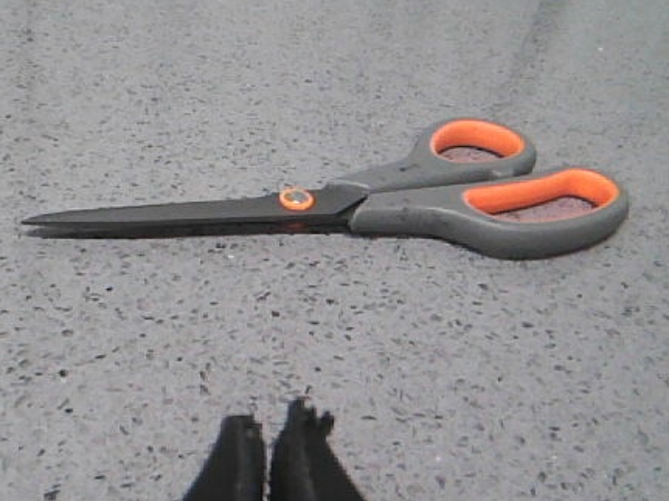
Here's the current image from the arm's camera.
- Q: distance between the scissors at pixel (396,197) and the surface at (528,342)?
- ~0.062 m
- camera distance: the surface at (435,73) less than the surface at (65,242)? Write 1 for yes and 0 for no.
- 0
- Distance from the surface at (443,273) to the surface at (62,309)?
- ~0.112 m
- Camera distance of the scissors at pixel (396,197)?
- ~0.248 m
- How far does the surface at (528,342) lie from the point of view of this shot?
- ~0.217 m
